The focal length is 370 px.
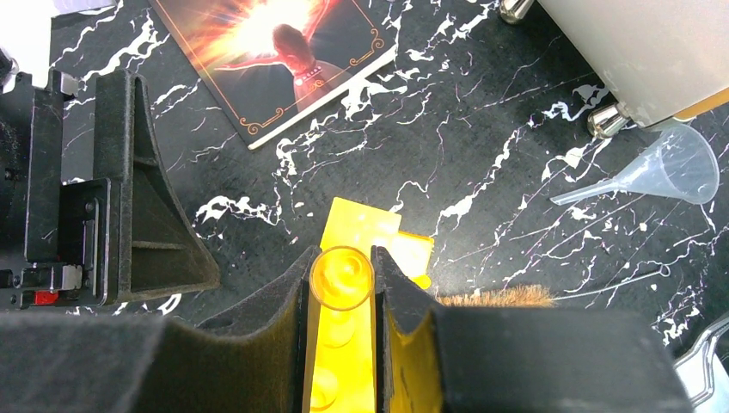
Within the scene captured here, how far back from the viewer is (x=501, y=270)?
0.964 feet

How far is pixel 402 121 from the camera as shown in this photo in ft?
1.02

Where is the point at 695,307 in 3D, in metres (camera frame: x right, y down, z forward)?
(0.266, 0.078, 0.296)

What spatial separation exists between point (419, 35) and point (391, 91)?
5.9 centimetres

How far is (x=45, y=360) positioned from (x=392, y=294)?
71 mm

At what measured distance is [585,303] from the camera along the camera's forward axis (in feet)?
0.96

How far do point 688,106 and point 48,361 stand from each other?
27.7 centimetres

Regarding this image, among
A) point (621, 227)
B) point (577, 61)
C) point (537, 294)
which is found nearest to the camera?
point (537, 294)

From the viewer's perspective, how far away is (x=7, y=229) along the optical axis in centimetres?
13.8

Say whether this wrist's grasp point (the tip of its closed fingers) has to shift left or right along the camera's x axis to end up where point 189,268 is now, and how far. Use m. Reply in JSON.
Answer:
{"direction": "left", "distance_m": 0.087}

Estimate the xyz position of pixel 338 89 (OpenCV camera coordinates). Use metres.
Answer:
(-0.022, -0.098, 0.303)

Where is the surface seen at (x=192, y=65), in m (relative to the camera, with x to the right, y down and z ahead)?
(-0.142, -0.119, 0.304)

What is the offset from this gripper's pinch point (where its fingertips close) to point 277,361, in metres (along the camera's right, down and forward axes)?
(-0.008, 0.010, -0.081)

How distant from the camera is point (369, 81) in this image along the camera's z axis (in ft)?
1.04

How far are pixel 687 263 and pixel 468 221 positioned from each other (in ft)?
0.60

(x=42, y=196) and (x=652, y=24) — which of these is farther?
(x=652, y=24)

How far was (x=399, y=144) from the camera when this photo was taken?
30.7 cm

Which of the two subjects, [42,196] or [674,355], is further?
[674,355]

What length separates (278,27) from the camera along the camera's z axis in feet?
1.01

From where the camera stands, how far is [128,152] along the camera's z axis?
155 millimetres

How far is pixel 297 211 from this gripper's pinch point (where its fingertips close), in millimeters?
153

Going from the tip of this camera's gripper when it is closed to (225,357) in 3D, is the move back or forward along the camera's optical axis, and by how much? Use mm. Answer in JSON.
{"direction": "back", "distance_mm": 103}

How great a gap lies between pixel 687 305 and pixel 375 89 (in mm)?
308

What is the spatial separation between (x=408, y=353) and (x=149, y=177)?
175 mm

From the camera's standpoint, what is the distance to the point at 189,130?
0.988 ft

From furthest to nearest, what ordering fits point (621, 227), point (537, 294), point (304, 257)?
point (621, 227), point (537, 294), point (304, 257)

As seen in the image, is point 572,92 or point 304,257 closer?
point 304,257
